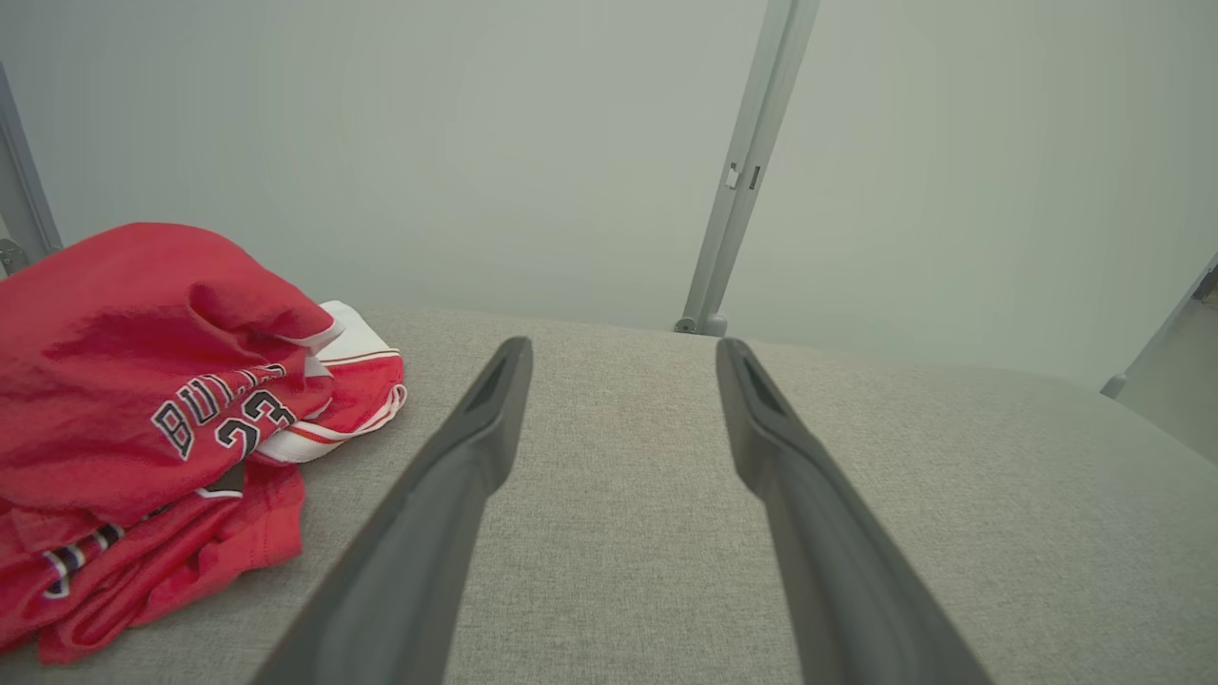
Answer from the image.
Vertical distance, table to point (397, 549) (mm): 167
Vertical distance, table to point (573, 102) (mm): 164
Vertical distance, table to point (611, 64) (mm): 217
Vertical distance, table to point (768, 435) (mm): 175
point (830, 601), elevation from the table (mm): 174
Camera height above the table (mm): 226
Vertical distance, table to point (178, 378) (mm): 82
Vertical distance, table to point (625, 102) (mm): 175
